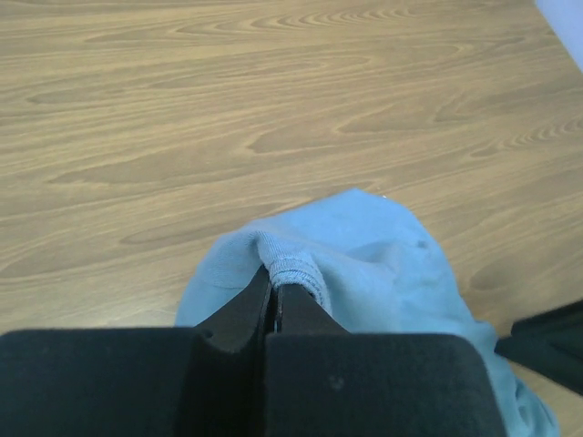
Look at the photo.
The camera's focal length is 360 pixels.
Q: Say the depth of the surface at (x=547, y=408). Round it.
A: 12 inches
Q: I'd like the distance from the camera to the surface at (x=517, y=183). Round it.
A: 17 inches
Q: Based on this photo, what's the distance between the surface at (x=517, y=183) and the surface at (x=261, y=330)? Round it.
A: 18 inches
